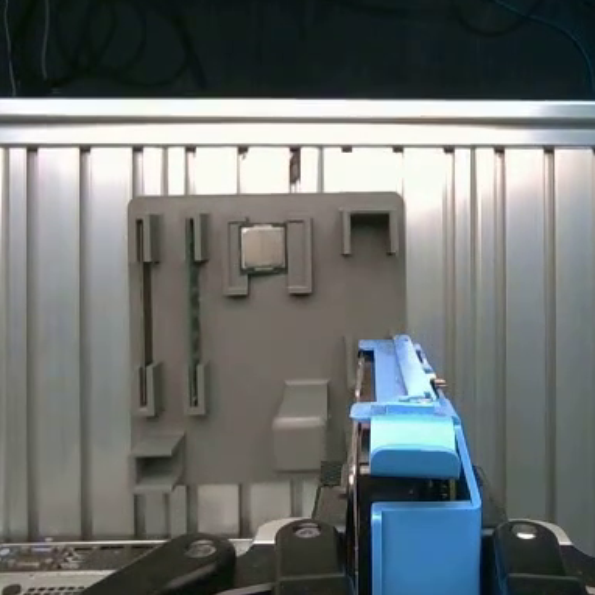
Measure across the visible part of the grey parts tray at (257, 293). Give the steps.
Physical span ≈ 21.4 cm
Edges: (265, 195), (271, 479)
Span in pixels = √((271 − 265)² + (479 − 195)²) = 284 px
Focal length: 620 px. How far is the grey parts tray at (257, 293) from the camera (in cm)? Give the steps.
Distance from the camera = focal length × physical span ÷ span in pixels = 620 × 21.4 ÷ 284 = 46.7 cm
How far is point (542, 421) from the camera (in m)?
0.482
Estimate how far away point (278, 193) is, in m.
0.468
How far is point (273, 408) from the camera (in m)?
0.463
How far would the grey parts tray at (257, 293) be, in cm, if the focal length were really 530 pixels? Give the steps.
Distance from the camera = focal length × physical span ÷ span in pixels = 530 × 21.4 ÷ 284 = 39.9 cm
